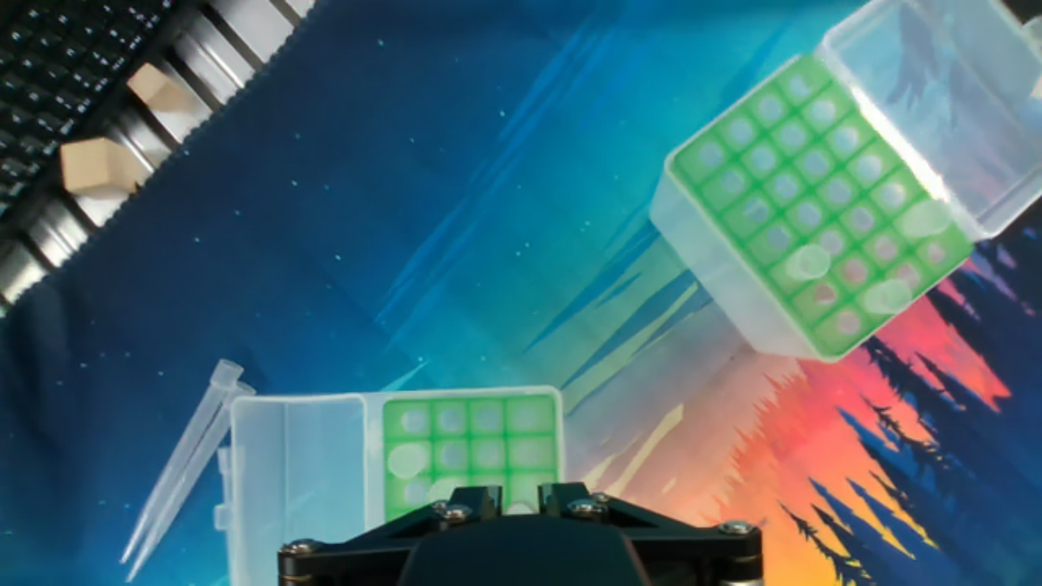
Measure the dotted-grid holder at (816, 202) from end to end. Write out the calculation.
Physical span ≈ 12.1 cm
Endpoints: (737, 104), (904, 306)
Apparent span = √((904 − 737)² + (306 − 104)²) = 262 px
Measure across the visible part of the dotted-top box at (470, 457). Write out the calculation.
Physical span ≈ 8.2 cm
Endpoints: (385, 460), (557, 454)
Apparent span = √((557 − 385)² + (460 − 454)²) = 172 px
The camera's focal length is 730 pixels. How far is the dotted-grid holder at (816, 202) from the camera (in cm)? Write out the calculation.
Depth = focal length × physical span / apparent span = 730 × 12.1 / 262 = 33.7 cm
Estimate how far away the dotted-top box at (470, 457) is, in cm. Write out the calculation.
Depth = focal length × physical span / apparent span = 730 × 8.2 / 172 = 34.8 cm
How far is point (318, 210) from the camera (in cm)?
49.8
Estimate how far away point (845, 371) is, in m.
0.47
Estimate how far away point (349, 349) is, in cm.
49.1
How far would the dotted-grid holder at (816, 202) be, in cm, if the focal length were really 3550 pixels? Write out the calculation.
Depth = focal length × physical span / apparent span = 3550 × 12.1 / 262 = 164.0 cm
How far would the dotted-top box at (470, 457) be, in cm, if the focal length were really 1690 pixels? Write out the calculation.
Depth = focal length × physical span / apparent span = 1690 × 8.2 / 172 = 80.6 cm
